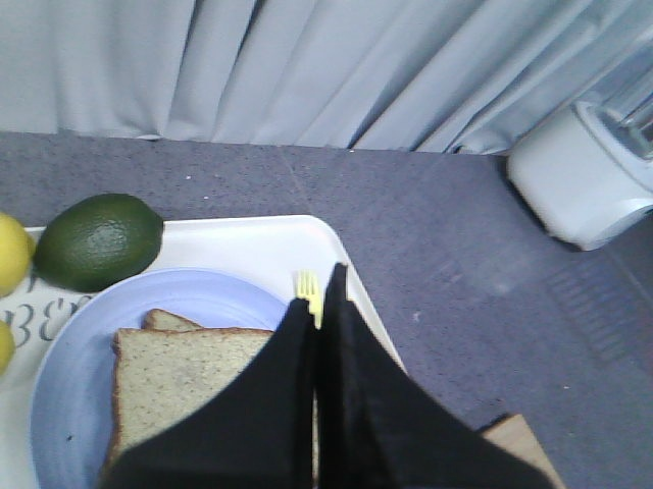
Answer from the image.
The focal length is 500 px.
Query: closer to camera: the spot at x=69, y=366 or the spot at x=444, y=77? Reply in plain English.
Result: The spot at x=69, y=366 is closest.
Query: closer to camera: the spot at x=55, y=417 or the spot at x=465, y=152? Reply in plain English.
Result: The spot at x=55, y=417 is closest.
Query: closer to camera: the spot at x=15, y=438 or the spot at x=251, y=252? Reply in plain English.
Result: The spot at x=15, y=438 is closest.
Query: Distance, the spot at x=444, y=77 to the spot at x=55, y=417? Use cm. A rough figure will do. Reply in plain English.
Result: Approximately 55 cm.
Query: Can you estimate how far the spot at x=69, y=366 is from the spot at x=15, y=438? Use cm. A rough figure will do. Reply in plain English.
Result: I get 5 cm.
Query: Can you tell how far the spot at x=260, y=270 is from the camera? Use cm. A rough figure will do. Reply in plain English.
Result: 47 cm.
